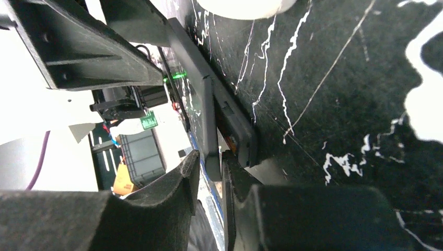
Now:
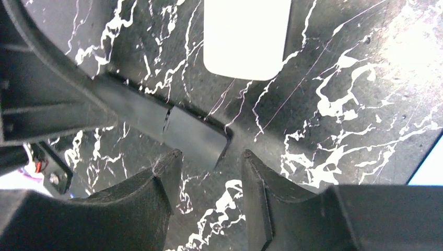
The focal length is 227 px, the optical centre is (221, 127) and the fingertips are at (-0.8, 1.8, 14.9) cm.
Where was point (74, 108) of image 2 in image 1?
[114, 61]
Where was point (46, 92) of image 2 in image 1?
[83, 45]
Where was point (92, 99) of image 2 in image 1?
[127, 53]
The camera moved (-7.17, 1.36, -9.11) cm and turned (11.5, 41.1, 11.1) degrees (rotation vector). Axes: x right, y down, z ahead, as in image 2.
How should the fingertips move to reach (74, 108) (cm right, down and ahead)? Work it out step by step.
Same point in image 1: (114, 61)
Lens distortion: small
With the camera's turn undone = (114, 61) rotated by (-11.5, -41.1, -11.1) degrees = (-302, 136)
Disparity in x = -302 - 74 = -376 px
Pixels from centre = -302 - 221 = -523 px
Depth = (focal length * move right - pixels from centre * move ahead) / disparity = (227 * (-7.17) - (-523) * (-9.11)) / (-376) = (-1627.59 - 4764.53) / (-376) = -6392.12 / (-376) = 17.0 cm
Right of the camera = (x - centre x) * depth / focal length = (74 - 221) * 17.0 / 227 = -11.0 cm
Down from the camera = (y - centre y) * depth / focal length = (108 - 127) * 17.0 / 227 = -1.4 cm
From the fingertips = (right, down, depth) - fingertips = (-11.0, -1.4, 17.0) - (-0.8, 1.8, 14.9) = (-10.2, -3.2, 2.1) cm
Between the fingers? no
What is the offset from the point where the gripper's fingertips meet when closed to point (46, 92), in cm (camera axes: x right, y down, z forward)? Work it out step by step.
Same point in image 1: (83, 45)
Lens distortion: small
With the camera's turn undone = (83, 45) rotated by (-11.5, -41.1, -11.1) degrees = (-490, 105)
Disparity in x = -490 - 46 = -536 px
Pixels from centre = -490 - 221 = -711 px
Depth = (focal length * move right - pixels from centre * move ahead) / disparity = (227 * (-7.17) - (-711) * (-9.11)) / (-536) = (-1627.59 - 6477.21) / (-536) = -8104.8 / (-536) = 15.1 cm
Right of the camera ~ -11.8 cm
Down from the camera ~ -2.4 cm
From the fingertips = (right, down, depth) - fingertips = (-11.8, -2.4, 15.1) - (-0.8, 1.8, 14.9) = (-11.0, -4.2, 0.2) cm
Between the fingers? no
